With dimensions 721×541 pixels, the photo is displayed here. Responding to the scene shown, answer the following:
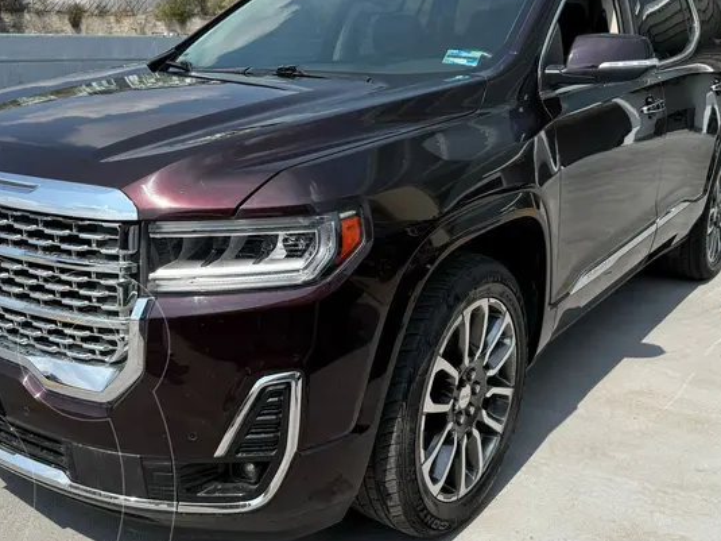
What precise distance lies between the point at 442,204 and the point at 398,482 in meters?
0.74

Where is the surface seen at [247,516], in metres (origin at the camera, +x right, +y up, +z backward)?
(-0.27, -0.59, -1.98)

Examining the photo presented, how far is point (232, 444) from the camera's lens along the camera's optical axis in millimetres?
1888

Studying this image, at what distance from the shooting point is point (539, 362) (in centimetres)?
388

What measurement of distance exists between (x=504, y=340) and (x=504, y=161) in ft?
1.92

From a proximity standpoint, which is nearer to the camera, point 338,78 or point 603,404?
point 338,78

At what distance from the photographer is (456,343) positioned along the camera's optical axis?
242 centimetres

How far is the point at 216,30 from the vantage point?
3.72 m

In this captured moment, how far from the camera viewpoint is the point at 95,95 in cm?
258

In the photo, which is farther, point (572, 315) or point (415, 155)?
point (572, 315)

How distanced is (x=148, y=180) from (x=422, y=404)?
0.96 meters

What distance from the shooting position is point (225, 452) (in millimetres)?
1893

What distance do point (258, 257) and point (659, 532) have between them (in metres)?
1.61

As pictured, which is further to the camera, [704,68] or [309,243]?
[704,68]

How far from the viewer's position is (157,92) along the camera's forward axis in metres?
2.59

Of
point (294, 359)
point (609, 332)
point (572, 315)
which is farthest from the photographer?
point (609, 332)

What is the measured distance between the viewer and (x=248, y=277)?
1844 millimetres

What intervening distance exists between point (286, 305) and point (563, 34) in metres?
1.95

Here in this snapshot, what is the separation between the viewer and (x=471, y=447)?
260 cm

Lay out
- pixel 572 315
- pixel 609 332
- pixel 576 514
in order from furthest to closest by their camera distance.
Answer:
1. pixel 609 332
2. pixel 572 315
3. pixel 576 514

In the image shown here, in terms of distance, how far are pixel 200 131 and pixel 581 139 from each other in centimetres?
150

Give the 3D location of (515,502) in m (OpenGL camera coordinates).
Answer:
(0.50, -0.75, -2.77)

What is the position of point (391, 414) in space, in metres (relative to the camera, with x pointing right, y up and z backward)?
(0.08, -0.37, -2.15)
